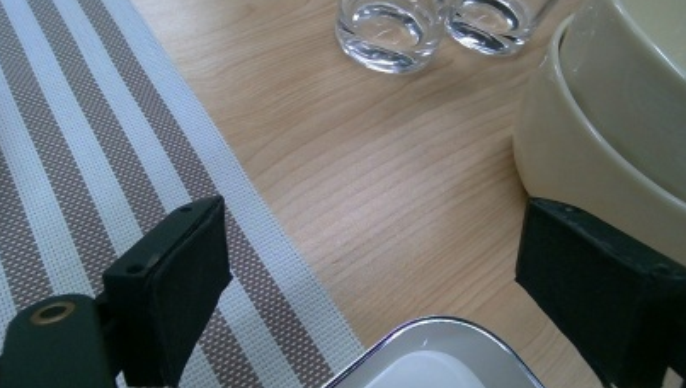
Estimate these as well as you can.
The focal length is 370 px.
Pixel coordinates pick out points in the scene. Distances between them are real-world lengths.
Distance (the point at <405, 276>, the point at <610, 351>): 9 centimetres
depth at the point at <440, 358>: 13 centimetres
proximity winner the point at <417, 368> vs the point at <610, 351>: The point at <610, 351>
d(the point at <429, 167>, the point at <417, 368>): 10 centimetres
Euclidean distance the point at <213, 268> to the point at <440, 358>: 9 centimetres
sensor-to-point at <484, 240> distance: 17 centimetres
